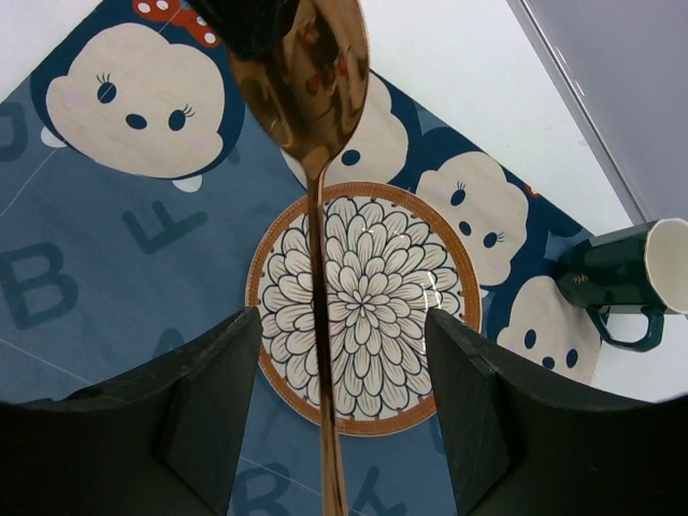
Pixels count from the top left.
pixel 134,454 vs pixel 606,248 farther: pixel 606,248
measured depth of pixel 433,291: 388 millimetres
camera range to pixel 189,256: 334 millimetres
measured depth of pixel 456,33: 462 millimetres
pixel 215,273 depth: 338 millimetres
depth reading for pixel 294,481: 331 millimetres
